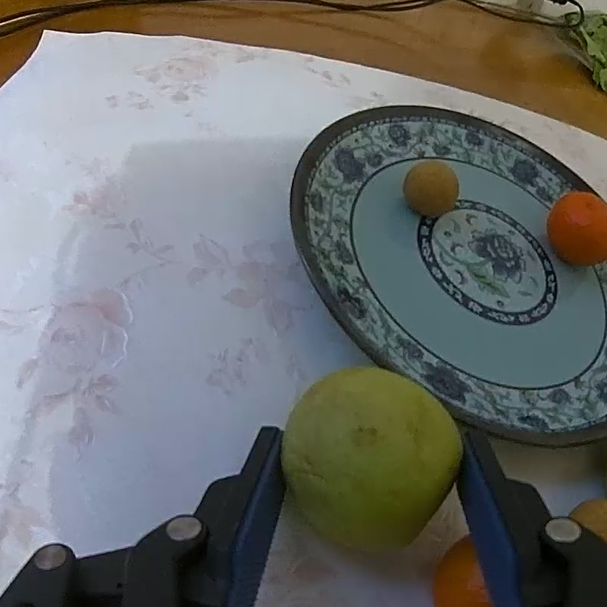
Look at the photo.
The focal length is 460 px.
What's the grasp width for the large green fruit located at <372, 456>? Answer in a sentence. In reality, the large green fruit located at <372, 456> is 4.1 cm wide.
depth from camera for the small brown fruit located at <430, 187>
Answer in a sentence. The estimated depth of the small brown fruit located at <430, 187> from the camera is 18.0 cm.
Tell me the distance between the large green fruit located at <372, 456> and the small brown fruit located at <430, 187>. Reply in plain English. Straight-line distance, the large green fruit located at <372, 456> to the small brown fruit located at <430, 187>: 12.1 cm.
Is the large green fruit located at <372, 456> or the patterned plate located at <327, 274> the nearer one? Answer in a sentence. Of the large green fruit located at <372, 456> and the patterned plate located at <327, 274>, the shallower in depth is the large green fruit.
